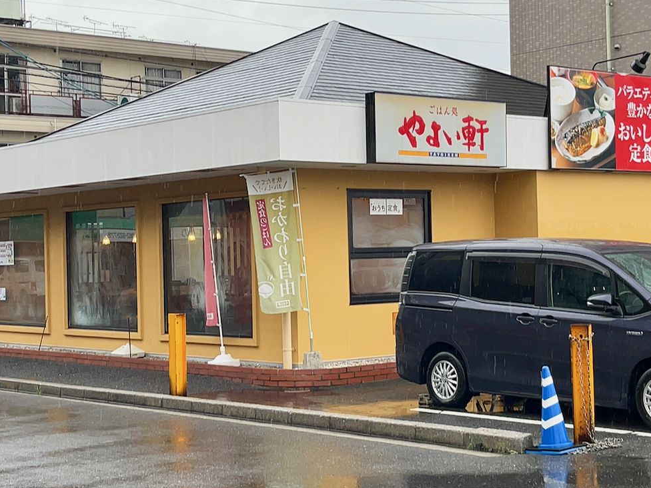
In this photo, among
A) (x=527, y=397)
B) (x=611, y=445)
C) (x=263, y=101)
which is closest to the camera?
(x=611, y=445)

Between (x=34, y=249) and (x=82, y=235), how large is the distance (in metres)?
1.81

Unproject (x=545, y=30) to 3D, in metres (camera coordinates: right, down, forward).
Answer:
(6.08, -5.91, 28.50)

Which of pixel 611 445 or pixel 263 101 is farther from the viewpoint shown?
pixel 263 101

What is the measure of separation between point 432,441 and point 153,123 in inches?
291

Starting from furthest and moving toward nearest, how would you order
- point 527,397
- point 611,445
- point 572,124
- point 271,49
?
point 271,49
point 572,124
point 527,397
point 611,445

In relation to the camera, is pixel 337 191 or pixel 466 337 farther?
pixel 337 191

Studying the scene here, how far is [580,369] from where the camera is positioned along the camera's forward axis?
914 centimetres

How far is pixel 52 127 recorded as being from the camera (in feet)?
129

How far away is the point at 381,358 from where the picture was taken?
15.2 m

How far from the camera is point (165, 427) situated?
1149 cm

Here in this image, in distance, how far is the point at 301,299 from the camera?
14.4m

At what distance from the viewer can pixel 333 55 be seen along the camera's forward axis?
1735 centimetres

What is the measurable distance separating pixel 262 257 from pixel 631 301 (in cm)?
591

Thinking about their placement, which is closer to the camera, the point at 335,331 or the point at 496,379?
the point at 496,379

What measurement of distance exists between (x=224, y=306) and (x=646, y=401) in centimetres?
766

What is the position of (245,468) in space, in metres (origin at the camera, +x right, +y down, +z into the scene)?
(-0.68, 1.90, 8.80)

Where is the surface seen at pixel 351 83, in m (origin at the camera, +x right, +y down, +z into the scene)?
(0.41, -2.53, 16.30)

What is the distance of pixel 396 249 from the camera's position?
15.7 meters

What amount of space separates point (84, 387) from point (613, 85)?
9.55 meters

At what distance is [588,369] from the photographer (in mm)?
9130

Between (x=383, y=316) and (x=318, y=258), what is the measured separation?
1.47 m

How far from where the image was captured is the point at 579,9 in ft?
90.7
